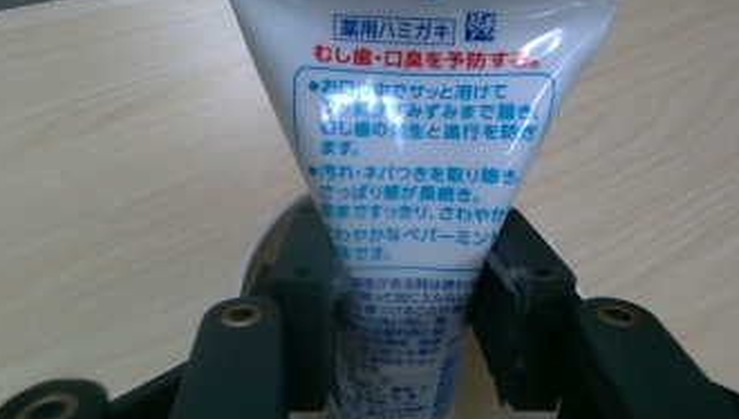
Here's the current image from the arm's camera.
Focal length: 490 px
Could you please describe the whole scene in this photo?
A dark gripper is holding a white toothpaste tube printed with blue and red Japanese text. Behind the gripper, part of a round, pale-rimmed object is visible. Everything is set above a light wood-grain surface.
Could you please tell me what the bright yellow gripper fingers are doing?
The gripper fingers are actually black or very dark, not bright yellow, and they are holding the tube.
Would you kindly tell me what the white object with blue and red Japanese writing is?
A tube of toothpaste.
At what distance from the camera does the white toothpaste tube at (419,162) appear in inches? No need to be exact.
3 inches
